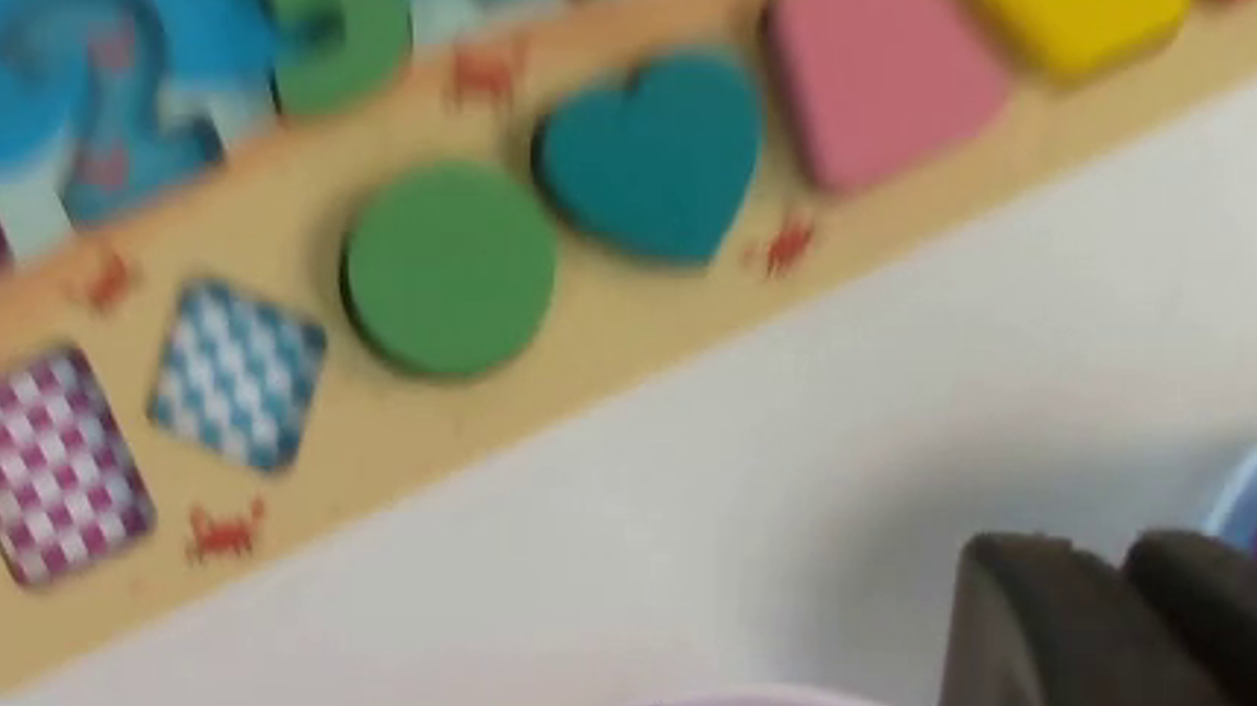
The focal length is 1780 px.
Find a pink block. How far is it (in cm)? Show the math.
Pixel: (892, 74)
Opposite edges: (791, 105), (968, 20)
Span in the image = sqrt((968 - 791)^2 + (105 - 20)^2) = 196 px
True span ≈ 3.2 cm
Distance from the camera = focal length * true span / span in the image = 1780 * 3.2 / 196 = 29.1 cm
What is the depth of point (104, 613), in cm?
28.1
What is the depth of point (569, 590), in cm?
28.8
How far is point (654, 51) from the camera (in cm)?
29.3
